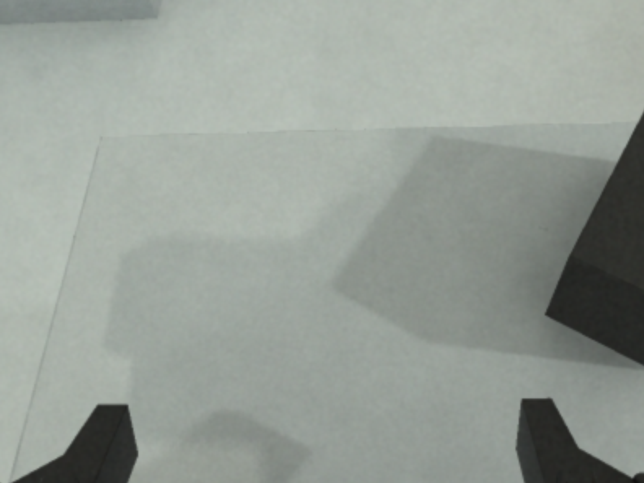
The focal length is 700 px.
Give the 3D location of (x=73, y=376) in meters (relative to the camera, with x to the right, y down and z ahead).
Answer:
(-0.072, 0.039, 0.211)

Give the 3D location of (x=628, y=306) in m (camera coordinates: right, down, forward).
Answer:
(0.076, 0.016, 0.170)

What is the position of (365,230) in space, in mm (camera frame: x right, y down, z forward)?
(14, -4, 222)

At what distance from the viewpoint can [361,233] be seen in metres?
0.222

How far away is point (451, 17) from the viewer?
1.459 meters

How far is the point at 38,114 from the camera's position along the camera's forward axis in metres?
1.457

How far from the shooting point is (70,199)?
4.419 ft

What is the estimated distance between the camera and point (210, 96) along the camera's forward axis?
56.22 inches

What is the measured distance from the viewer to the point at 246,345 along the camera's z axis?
209 millimetres

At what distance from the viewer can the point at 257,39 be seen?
1.489 meters

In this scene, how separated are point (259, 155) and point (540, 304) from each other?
106 mm

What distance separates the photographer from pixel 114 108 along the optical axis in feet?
4.731

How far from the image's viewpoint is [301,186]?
0.764ft
